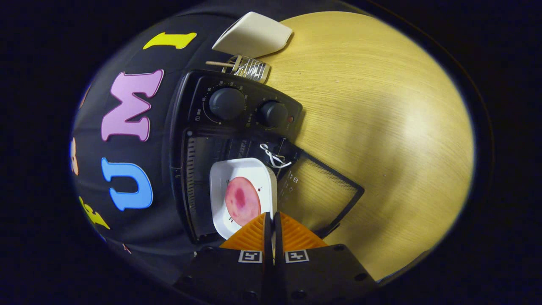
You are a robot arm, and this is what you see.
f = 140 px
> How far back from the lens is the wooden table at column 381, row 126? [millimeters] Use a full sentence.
The wooden table at column 381, row 126 sits 142mm from the camera.
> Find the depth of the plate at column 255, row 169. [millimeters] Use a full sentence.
From where the picture was taken, the plate at column 255, row 169 is about 181mm away.
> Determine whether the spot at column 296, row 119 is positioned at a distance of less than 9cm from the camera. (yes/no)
No
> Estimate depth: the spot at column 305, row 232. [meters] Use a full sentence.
The spot at column 305, row 232 lies at roughly 0.10m from the camera.
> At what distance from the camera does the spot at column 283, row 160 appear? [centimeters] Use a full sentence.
From the viewpoint of this photo, the spot at column 283, row 160 is 19cm away.
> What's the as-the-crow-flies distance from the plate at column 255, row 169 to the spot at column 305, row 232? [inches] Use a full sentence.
Taking depth into account, the plate at column 255, row 169 and the spot at column 305, row 232 are 4in apart.
